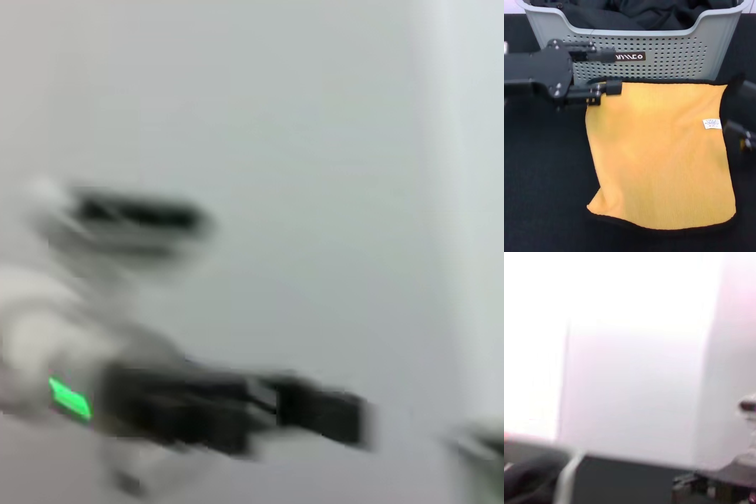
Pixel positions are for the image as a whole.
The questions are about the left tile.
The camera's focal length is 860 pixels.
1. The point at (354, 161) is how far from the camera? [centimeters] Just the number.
90.8
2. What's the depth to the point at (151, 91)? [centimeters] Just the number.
83.2
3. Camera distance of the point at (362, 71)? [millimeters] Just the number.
925
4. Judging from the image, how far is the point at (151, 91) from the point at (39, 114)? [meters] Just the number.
0.106
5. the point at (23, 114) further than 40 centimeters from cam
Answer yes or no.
yes
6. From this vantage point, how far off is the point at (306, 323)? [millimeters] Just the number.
863
